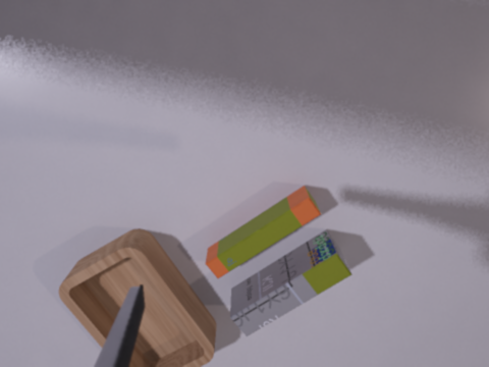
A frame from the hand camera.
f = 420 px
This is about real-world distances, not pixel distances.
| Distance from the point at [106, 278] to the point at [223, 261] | 7.9 centimetres |
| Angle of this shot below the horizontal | 71 deg |
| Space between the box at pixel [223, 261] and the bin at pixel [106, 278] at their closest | 2.5 centimetres |
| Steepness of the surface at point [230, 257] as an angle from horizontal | 1 deg |
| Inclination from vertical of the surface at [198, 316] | 1 deg |
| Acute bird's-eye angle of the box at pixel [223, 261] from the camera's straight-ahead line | 56 deg |
